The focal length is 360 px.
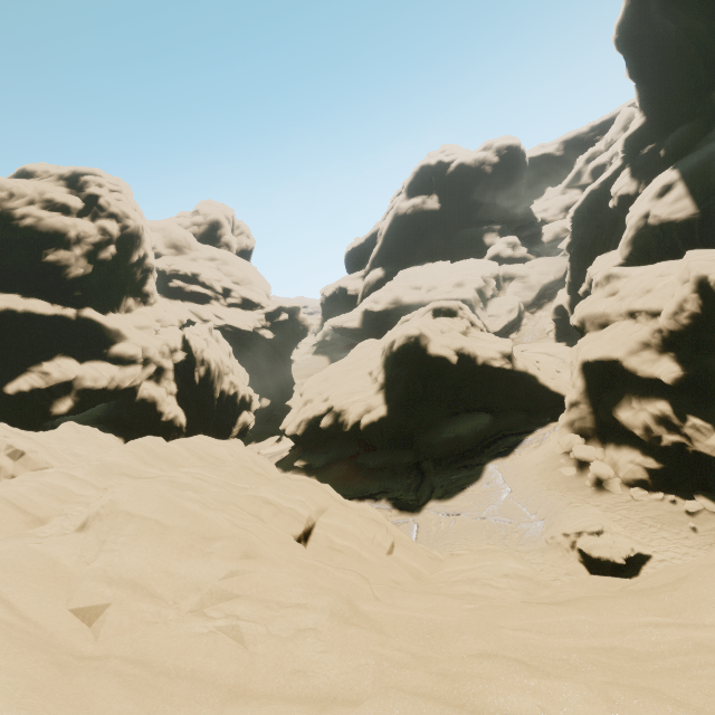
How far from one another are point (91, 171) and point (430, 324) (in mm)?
41501

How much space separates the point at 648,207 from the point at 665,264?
38.3 ft

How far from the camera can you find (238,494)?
11.8m

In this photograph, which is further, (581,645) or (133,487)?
(133,487)

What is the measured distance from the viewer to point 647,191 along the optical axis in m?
35.3

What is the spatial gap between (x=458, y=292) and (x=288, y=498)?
61949mm

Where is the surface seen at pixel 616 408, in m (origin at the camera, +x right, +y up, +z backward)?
(16.67, -3.28, -23.05)

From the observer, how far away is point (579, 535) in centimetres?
1809

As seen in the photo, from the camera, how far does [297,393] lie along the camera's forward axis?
259ft

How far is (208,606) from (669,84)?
188ft

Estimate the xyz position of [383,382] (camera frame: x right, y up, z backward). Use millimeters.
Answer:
(2474, -2369, -33688)

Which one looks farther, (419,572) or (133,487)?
(419,572)

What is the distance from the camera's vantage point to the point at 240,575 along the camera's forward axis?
5383mm

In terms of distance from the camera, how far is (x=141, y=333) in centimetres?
3678

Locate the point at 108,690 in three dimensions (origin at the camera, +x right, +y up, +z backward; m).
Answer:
(-2.48, -3.32, -3.56)

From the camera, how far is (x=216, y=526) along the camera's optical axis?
6707 mm

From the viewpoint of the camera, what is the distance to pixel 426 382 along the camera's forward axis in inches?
1283

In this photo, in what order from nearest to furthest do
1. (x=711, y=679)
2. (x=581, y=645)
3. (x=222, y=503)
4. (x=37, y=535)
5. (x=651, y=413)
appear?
(x=711, y=679) < (x=581, y=645) < (x=37, y=535) < (x=222, y=503) < (x=651, y=413)

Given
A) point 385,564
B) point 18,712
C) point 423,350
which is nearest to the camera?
point 18,712

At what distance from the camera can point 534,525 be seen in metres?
20.8

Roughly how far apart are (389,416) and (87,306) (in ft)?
101

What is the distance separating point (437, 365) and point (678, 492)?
670 inches

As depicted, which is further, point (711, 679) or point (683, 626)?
point (683, 626)
